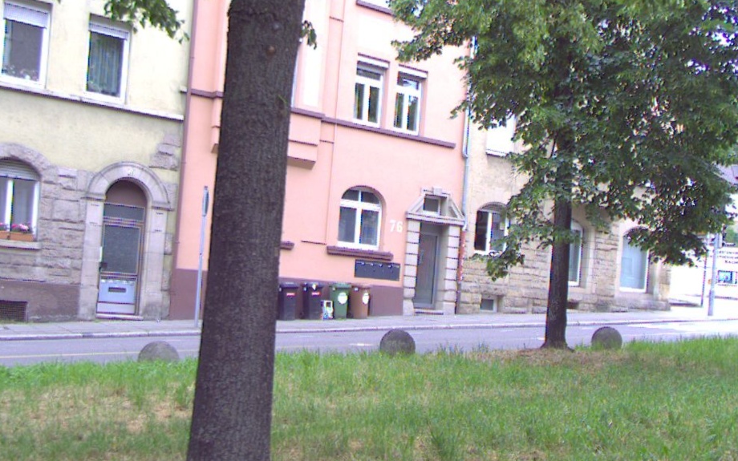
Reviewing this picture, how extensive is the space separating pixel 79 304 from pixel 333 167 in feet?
24.8

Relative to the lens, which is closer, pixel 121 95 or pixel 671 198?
pixel 671 198

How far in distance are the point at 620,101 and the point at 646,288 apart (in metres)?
19.9

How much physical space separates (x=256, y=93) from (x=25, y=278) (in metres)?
15.0

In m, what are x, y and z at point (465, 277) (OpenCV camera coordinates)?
(2.85, 1.36, 23.96)

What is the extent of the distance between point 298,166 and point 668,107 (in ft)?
41.1

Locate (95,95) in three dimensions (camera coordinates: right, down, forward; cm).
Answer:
(-617, -291, 1755)

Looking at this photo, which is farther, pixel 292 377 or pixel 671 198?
pixel 671 198

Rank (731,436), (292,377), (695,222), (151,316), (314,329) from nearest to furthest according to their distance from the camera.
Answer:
(731,436) < (292,377) < (695,222) < (314,329) < (151,316)

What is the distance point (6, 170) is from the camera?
16.8 metres

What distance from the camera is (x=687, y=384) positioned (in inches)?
306

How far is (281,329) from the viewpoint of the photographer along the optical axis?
641 inches

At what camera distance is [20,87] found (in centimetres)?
1667

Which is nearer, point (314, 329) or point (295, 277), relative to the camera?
point (314, 329)

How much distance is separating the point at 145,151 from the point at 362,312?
6745 mm

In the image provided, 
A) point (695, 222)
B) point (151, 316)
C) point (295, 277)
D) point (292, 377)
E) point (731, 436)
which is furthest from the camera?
point (295, 277)

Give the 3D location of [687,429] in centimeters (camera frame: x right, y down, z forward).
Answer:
(242, 147, 617)

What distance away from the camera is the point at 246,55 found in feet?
10.8

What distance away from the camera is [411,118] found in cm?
2305

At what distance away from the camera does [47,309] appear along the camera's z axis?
55.2ft

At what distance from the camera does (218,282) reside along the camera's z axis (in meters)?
3.21

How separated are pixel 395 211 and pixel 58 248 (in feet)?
30.6

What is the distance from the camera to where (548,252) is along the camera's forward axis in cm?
1181
